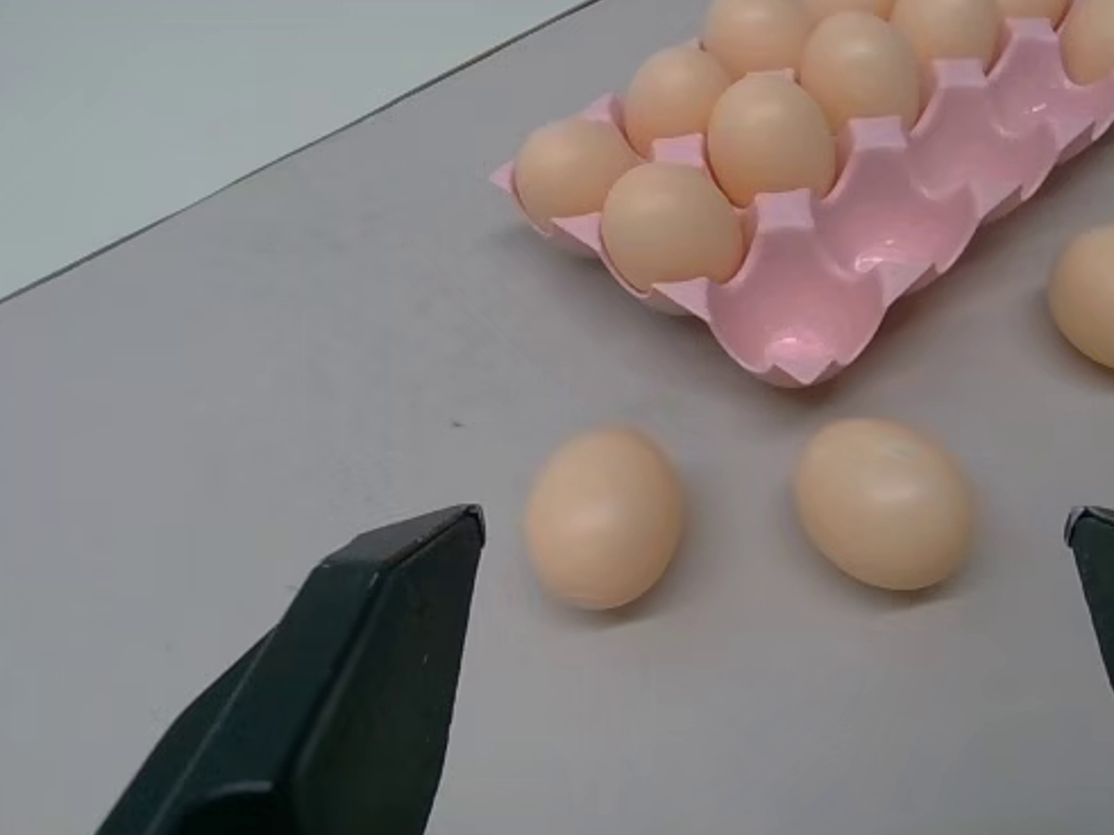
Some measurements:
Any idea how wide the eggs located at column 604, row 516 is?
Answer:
Approximately 0.039 m
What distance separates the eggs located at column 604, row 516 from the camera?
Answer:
Approximately 0.205 m
